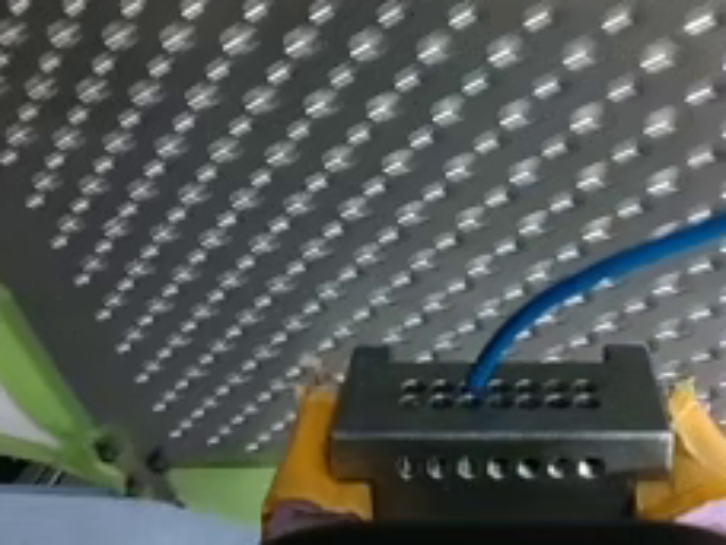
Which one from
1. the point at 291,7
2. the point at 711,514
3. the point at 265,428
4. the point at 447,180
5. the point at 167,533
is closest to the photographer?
the point at 711,514

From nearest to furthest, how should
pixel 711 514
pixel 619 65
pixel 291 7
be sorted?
pixel 711 514, pixel 619 65, pixel 291 7

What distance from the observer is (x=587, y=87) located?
24.7 centimetres

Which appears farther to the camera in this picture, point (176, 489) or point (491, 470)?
point (176, 489)

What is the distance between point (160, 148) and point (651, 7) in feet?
0.558

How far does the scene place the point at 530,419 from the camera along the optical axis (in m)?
0.115

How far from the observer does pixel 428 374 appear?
125 millimetres

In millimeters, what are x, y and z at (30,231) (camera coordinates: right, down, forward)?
(-126, -16, 389)

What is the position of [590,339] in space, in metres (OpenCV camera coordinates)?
(0.076, 0.022, 0.313)

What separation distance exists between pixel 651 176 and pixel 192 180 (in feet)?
0.507

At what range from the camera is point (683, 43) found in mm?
227

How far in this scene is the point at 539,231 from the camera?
0.946ft

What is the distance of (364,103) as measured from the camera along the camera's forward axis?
0.918 ft

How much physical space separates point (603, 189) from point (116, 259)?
198 millimetres

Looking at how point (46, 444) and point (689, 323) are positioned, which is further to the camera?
point (46, 444)

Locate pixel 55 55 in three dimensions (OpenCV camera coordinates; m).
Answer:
(-0.094, -0.067, 0.314)

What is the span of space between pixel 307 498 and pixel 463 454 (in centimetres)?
1.9

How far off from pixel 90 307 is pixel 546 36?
9.62 inches

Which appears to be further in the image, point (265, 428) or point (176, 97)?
point (265, 428)

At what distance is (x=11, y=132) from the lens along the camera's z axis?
35.0cm

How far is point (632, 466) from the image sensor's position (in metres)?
0.112

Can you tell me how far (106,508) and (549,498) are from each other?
47.0 centimetres

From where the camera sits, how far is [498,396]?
0.392 ft
